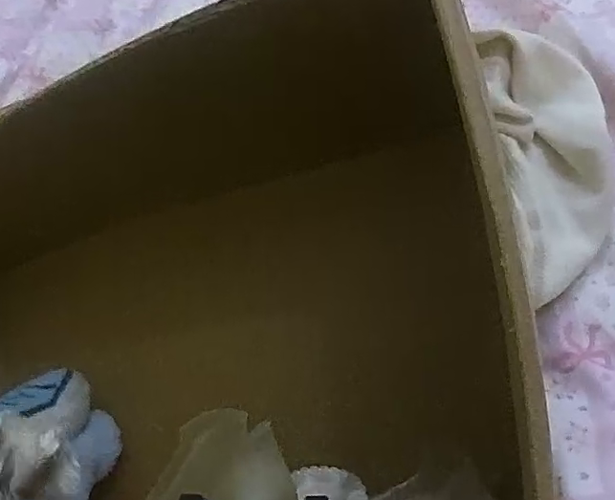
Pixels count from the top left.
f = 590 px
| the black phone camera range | No black phone in view |
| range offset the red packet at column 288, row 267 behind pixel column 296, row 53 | No red packet in view |
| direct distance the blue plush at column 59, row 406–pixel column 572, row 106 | 26 centimeters |
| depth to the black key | Not visible |
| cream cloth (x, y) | column 551, row 163 |
